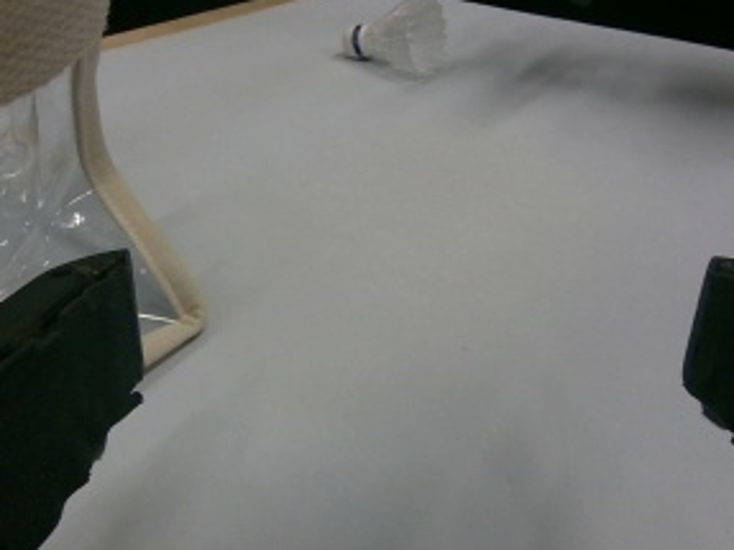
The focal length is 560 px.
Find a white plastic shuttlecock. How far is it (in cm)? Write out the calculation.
Position in the image: (400, 42)
Edges: (387, 17), (417, 73)
Apparent size = √((417 − 387)² + (73 − 17)²) = 64 px
Real size ≈ 5.0 cm
Distance = focal length × real size / apparent size = 560 × 5.0 / 64 = 43.8 cm
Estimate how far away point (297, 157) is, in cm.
31.7
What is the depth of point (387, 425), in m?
0.175
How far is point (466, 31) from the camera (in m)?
0.528
